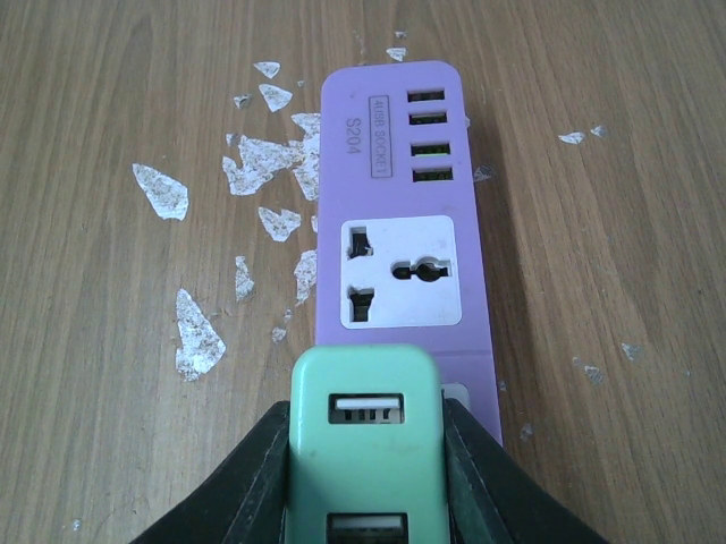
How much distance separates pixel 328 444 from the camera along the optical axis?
0.229 ft

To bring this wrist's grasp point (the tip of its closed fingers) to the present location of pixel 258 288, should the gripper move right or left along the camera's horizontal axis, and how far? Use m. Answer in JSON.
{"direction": "left", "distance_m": 0.040}

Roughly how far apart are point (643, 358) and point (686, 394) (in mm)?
16

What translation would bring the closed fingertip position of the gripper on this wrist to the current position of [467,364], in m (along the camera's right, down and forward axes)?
(0.026, -0.009, 0.020)

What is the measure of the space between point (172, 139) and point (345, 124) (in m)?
0.090

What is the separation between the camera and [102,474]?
0.146m

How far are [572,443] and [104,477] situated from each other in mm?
152

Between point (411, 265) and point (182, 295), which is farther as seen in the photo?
point (182, 295)

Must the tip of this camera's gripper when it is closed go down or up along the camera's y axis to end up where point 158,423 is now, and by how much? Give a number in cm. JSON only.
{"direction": "down", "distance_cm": 1.8}

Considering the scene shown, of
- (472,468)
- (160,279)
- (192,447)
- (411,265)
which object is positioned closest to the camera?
(472,468)

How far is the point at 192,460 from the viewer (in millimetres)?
145

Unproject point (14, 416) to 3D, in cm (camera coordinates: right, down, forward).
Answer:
(-12.4, 5.1, 15.5)

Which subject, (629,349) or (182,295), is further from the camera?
(182,295)

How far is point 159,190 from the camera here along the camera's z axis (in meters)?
0.183

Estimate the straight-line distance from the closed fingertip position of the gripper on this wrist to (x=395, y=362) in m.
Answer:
0.028

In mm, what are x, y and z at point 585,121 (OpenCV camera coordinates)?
(88, -61, 176)

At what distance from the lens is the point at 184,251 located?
6.77 inches

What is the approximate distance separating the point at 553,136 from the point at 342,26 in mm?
109

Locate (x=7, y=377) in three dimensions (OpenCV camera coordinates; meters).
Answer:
(-0.131, 0.038, 0.161)

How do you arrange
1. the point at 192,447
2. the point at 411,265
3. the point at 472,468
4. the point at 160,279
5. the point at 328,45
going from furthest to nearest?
the point at 328,45
the point at 160,279
the point at 192,447
the point at 411,265
the point at 472,468

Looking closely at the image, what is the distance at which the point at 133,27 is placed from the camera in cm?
21.7

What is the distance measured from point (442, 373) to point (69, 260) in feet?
0.504

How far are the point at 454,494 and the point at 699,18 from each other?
0.227m

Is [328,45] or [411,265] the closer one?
[411,265]

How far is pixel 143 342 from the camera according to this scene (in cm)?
16.1

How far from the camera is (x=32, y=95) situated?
0.207m

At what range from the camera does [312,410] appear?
0.236ft
